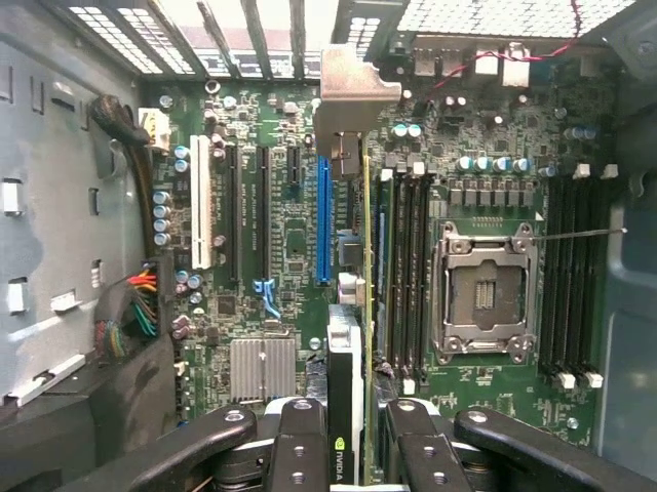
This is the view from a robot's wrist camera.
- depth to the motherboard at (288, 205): 27.8 cm
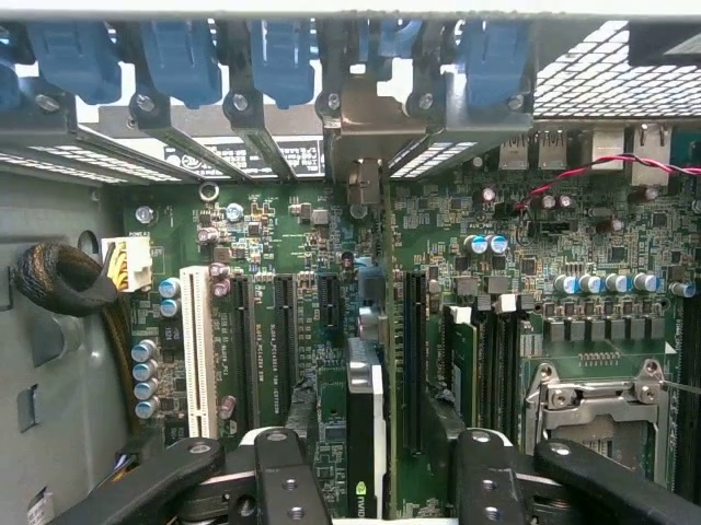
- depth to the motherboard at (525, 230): 21.0 cm
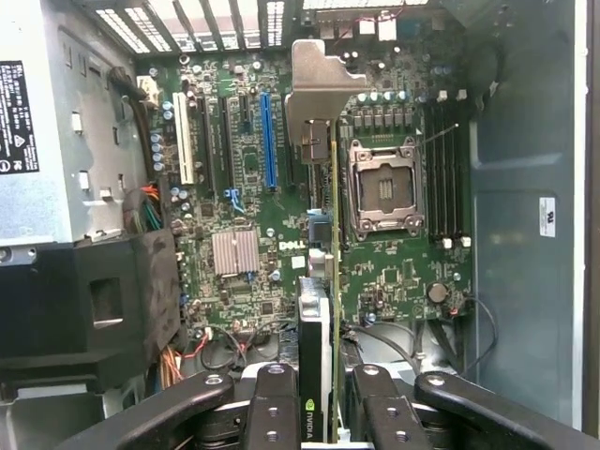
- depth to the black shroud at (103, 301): 24.3 cm
